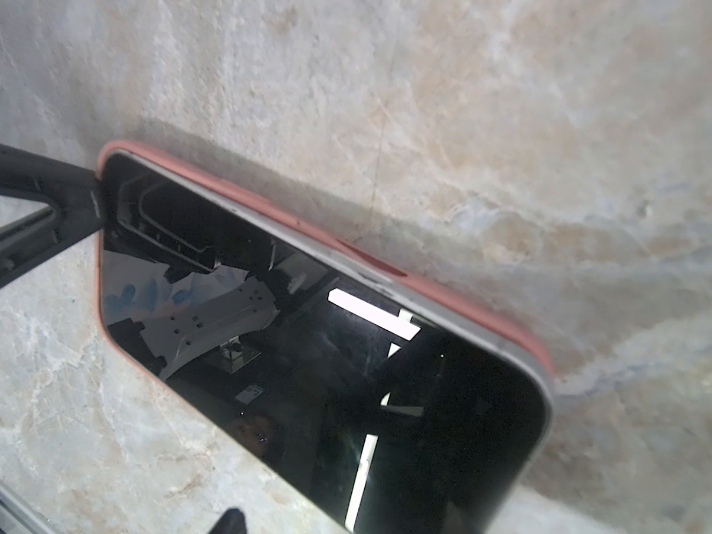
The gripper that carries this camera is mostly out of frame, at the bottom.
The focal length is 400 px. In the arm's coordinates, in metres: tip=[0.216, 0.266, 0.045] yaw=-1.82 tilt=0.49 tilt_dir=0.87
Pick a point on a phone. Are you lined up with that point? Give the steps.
Phone: at (380, 387)
Where the gripper would land: (372, 478)
Offset right in the image ≈ 0.002 m
Offset up in the image ≈ 0.026 m
Image right, in the arm's axes = (cos(yaw), sin(yaw)) = (cos(-1.82), sin(-1.82)) = (-0.247, -0.969)
Image up, in the arm's axes = (-sin(yaw), cos(yaw)) = (0.969, -0.247)
Move = offset right * image right + offset up * image up = 0.002 * (-0.247, -0.969) + 0.026 * (0.969, -0.247) = (0.025, -0.008) m
Target = tip + move = (0.216, 0.266) + (0.025, -0.008) = (0.241, 0.258) m
Length of the move = sqrt(0.025^2 + (-0.008)^2) = 0.026 m
Lined up (within 0.02 m)? 0.026 >= 0.02, so no
